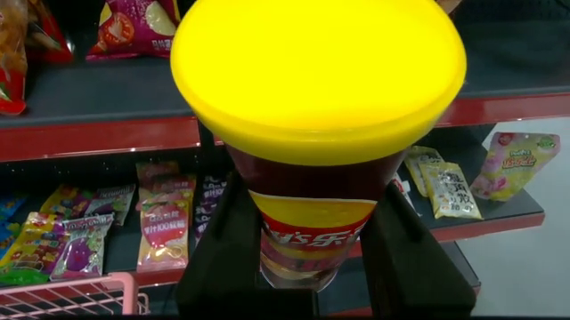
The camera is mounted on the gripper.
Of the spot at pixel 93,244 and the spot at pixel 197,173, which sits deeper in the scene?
That would be the spot at pixel 197,173.

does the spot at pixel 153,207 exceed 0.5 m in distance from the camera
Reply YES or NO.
YES.

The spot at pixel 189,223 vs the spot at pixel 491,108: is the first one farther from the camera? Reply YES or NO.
YES.

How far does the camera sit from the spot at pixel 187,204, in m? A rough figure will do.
0.72 m or so.

